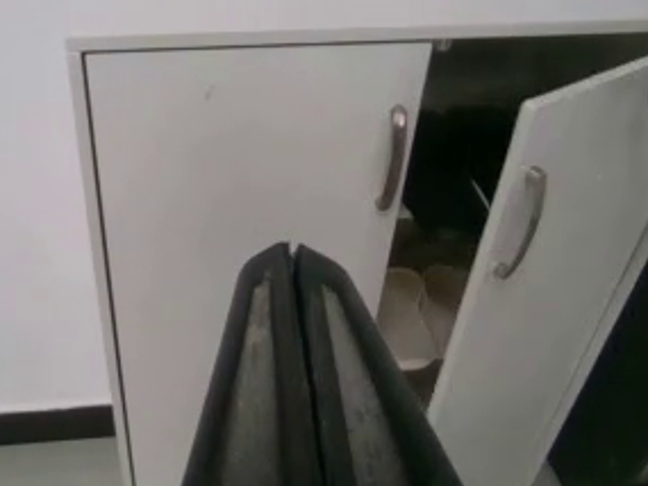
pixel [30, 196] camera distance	33 inches
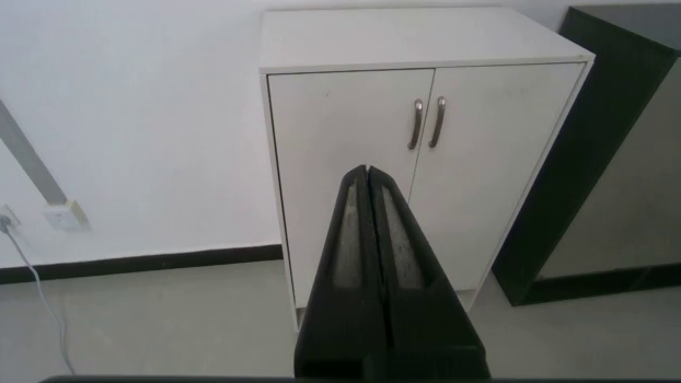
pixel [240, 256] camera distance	44 inches
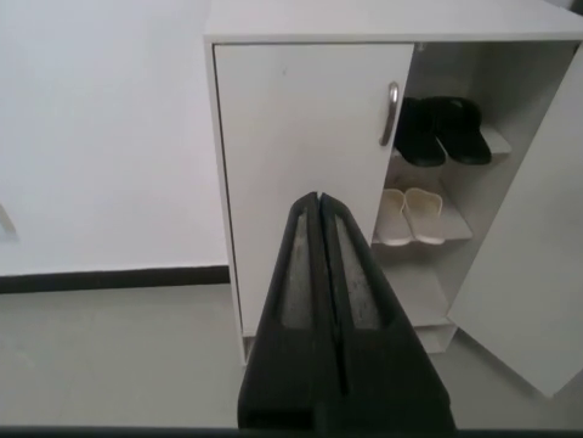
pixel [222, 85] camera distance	18 inches
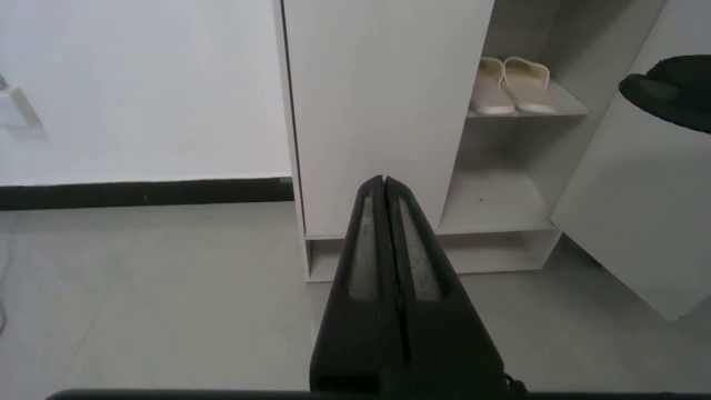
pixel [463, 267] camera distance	29 inches
